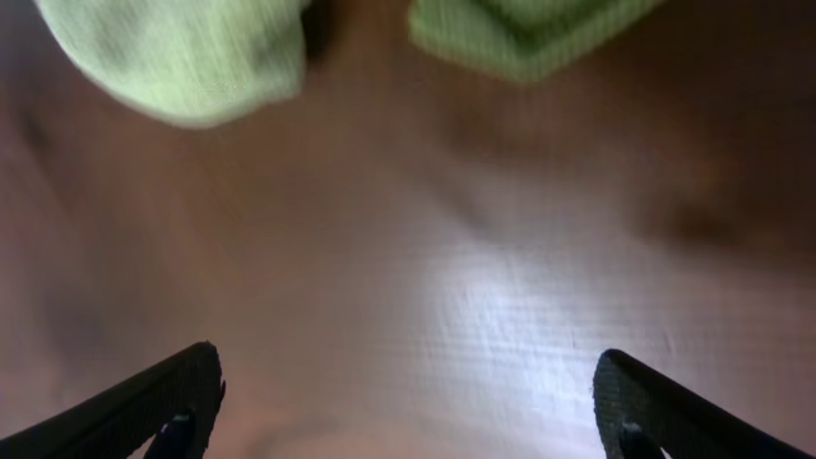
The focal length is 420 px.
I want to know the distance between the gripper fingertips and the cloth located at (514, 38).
9.2 centimetres
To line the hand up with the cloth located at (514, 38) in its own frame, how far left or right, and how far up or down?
2.9 centimetres to the right and 7.1 centimetres up
